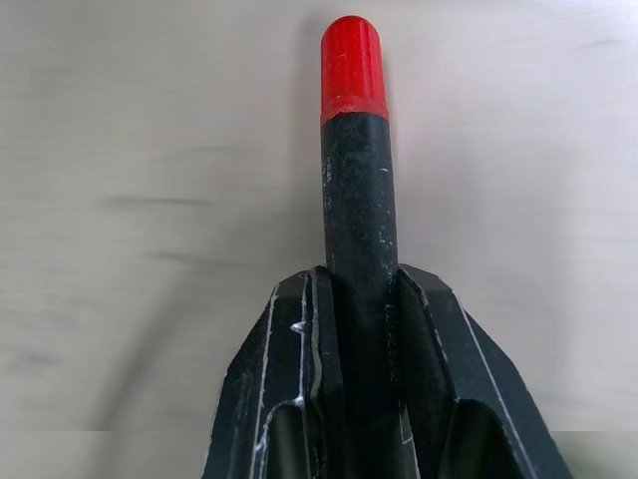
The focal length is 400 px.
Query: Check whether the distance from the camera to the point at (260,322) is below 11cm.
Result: Yes.
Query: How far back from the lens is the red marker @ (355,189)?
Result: 9.0cm.
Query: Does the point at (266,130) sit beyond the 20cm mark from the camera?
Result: No.
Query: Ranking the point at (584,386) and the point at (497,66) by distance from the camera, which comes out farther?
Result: The point at (497,66) is deeper.
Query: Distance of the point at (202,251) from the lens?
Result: Approximately 10.3cm.
